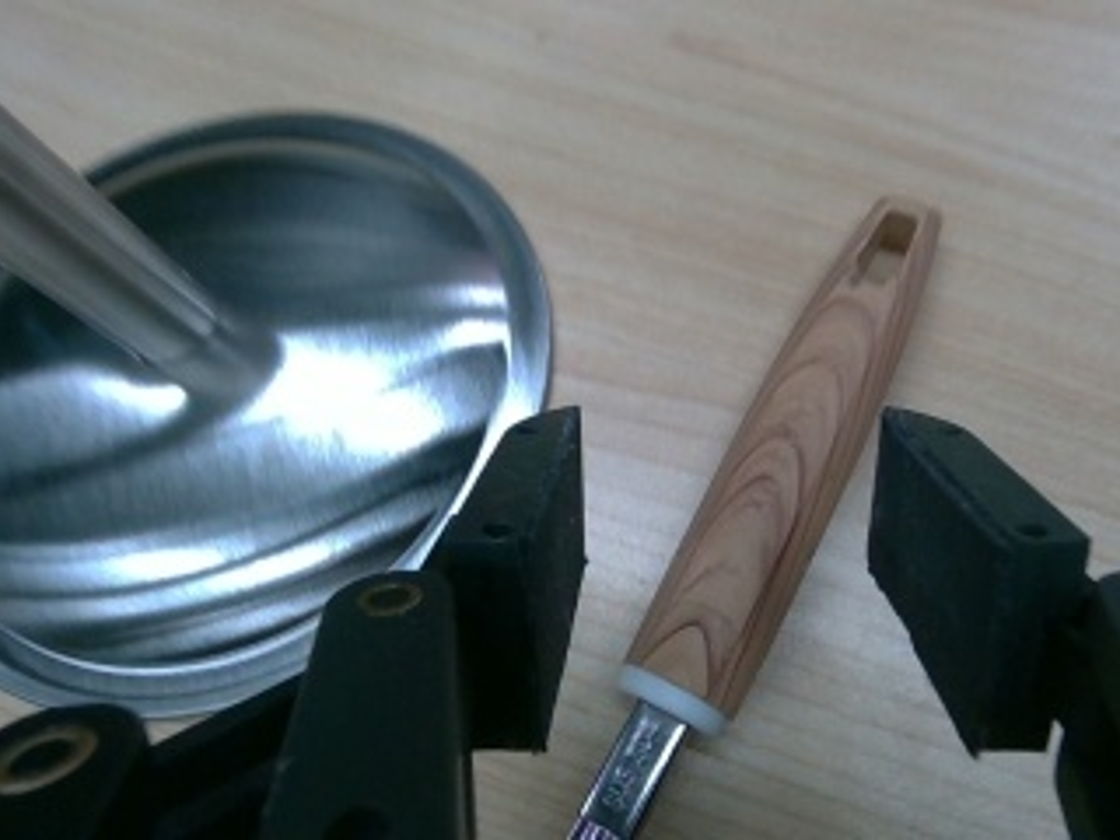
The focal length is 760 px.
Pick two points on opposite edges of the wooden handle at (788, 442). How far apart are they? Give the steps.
Real span ~ 2.3 cm
Edges: (742, 420), (849, 473)
Apparent span = sqrt((849 - 742)**2 + (473 - 420)**2) = 119 px
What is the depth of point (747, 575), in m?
0.13
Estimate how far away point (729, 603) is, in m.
0.13
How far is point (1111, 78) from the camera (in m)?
0.20
